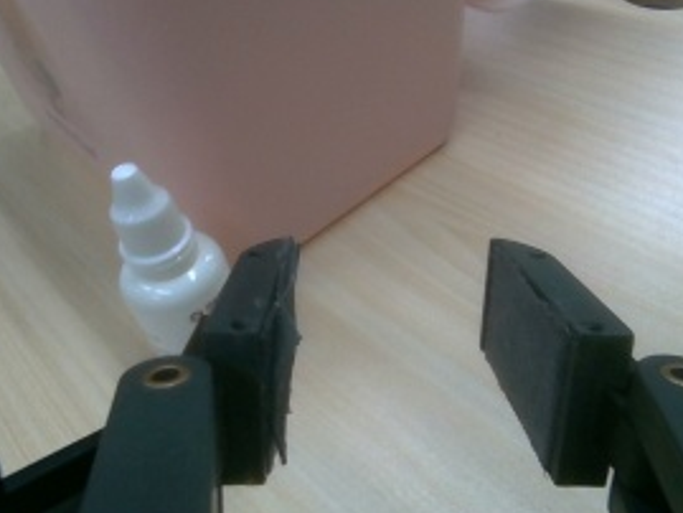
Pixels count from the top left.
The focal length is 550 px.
### So which is further, the surface at <587, 105> or the surface at <181, 26>? Reply in plain English.
In this photo, of the surface at <587, 105> and the surface at <181, 26>, the more distant one is the surface at <587, 105>.

### For my depth test, please say which of the surface at <247, 39> and the surface at <656, 430> is the farther object. Reply in plain English.
Measured from the camera, the farther of the surface at <247, 39> and the surface at <656, 430> is the surface at <247, 39>.

### Depth estimate for the surface at <587, 107>, please. Reply in plain English.
Looking through the camera, the surface at <587, 107> is about 0.278 m away.

### I wonder if the surface at <161, 41> is further away from the camera than the surface at <402, 148>.
No.

### If I drew a straight line from the surface at <587, 107> to the surface at <587, 105>, how long would it be? Reply in plain English.
The distance of the surface at <587, 107> from the surface at <587, 105> is about 0.003 m.

### How far would I have to move to get from the surface at <402, 148> to the surface at <656, 430> in a straight line? Reply in plain English.
The distance of the surface at <402, 148> from the surface at <656, 430> is about 0.193 m.

### Estimate the real-world distance between the surface at <247, 39> and the surface at <181, 26>. Reply in plain English.
As the crow flies, the surface at <247, 39> to the surface at <181, 26> is 0.022 m.

